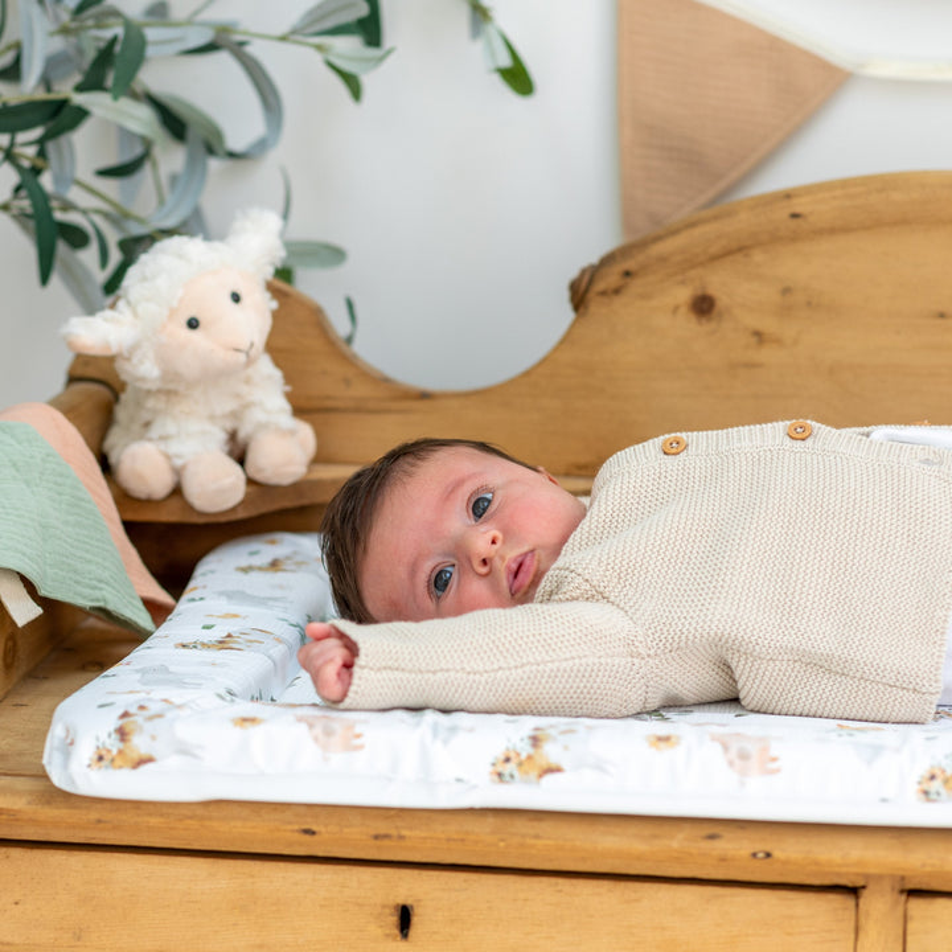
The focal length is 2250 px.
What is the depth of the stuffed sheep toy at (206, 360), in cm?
136.3
